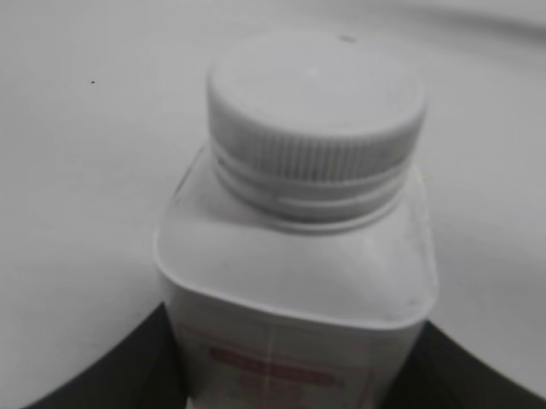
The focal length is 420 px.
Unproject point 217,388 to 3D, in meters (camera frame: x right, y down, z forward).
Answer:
(-0.013, 0.045, 0.096)

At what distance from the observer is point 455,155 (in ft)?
0.824

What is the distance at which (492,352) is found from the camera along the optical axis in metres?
0.165

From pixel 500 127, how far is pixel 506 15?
0.204m

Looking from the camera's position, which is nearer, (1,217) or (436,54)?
(1,217)

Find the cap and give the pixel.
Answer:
(316, 112)

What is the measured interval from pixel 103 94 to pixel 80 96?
13mm

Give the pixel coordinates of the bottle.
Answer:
[299,290]

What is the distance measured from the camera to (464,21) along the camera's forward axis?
39.1cm

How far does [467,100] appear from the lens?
0.296 metres

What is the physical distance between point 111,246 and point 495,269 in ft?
0.565

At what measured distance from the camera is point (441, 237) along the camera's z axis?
204mm

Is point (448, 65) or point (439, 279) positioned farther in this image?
point (448, 65)

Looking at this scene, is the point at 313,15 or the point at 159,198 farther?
the point at 313,15

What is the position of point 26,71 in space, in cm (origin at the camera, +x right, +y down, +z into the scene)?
(-15.4, -7.5, 26.4)

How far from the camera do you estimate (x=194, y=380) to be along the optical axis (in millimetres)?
100

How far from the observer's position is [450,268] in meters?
0.192

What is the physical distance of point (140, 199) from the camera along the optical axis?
7.94 inches

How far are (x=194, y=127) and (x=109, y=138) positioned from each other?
47 millimetres
